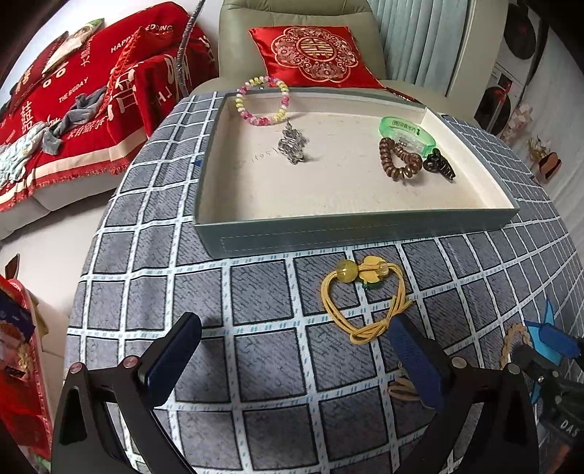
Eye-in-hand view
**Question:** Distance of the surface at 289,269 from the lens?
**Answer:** About 13.6 centimeters

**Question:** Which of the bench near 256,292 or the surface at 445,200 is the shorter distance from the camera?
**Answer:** The bench near 256,292

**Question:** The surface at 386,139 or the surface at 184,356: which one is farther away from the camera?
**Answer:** The surface at 386,139

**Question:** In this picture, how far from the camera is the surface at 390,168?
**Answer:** About 17.7 centimeters

